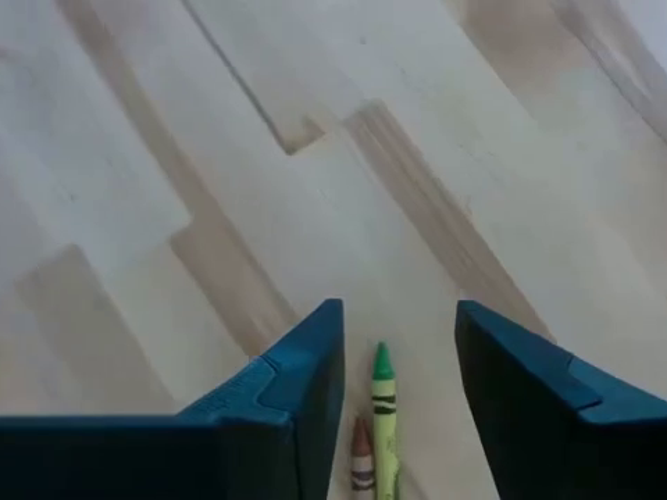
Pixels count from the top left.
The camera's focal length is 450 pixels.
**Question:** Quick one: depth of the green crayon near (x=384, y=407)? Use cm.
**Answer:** 16.2

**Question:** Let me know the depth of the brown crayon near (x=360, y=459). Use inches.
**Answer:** 6.5

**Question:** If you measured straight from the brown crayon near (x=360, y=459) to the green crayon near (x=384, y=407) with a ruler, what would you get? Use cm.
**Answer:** 2.1

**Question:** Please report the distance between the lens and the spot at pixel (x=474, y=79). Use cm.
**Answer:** 17.6

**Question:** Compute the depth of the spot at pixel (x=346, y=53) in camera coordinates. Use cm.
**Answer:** 18.2

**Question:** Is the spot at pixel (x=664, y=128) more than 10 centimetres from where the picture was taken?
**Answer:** yes

